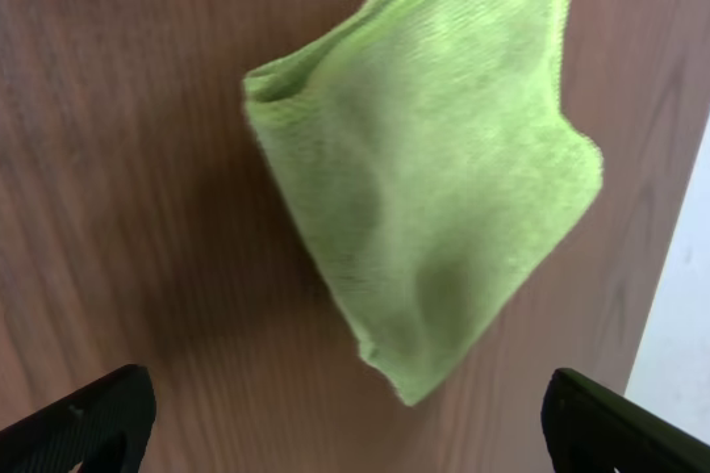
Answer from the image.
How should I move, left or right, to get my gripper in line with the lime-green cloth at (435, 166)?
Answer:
Right.
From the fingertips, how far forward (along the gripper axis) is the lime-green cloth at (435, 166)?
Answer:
9.6 centimetres.
